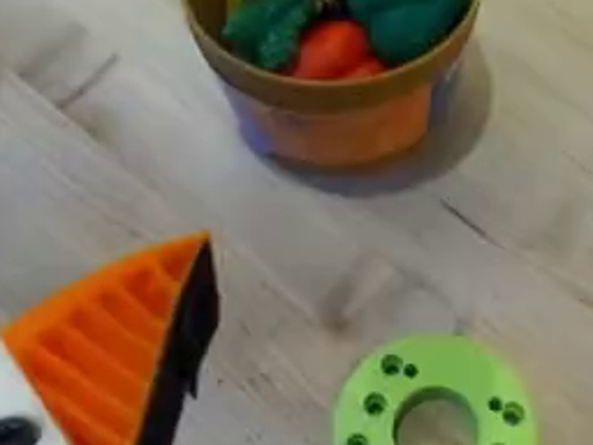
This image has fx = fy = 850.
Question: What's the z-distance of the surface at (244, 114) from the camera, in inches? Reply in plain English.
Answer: The picture puts the surface at (244, 114) at a depth of 16.4 inches.

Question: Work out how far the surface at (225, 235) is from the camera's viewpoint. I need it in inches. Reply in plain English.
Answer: The distance from the camera to the surface at (225, 235) comes out to 17.3 inches.

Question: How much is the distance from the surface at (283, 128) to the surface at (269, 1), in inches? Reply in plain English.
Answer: The estimated distance from the surface at (269, 1) to the surface at (283, 128) is 2.5 inches.

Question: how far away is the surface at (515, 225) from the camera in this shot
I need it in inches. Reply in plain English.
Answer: From the viewpoint of this photo, the surface at (515, 225) is 16.7 inches away.

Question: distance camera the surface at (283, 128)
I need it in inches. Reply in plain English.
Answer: The range from the camera to the surface at (283, 128) is 15.7 inches.

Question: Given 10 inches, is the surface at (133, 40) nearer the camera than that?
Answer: No

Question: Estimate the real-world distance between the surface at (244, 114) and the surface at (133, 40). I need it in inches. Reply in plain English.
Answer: A straight line from the surface at (244, 114) to the surface at (133, 40) would be 5.1 inches long.

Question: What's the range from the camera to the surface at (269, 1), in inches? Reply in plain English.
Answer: The surface at (269, 1) appears at a camera distance of 16.1 inches.

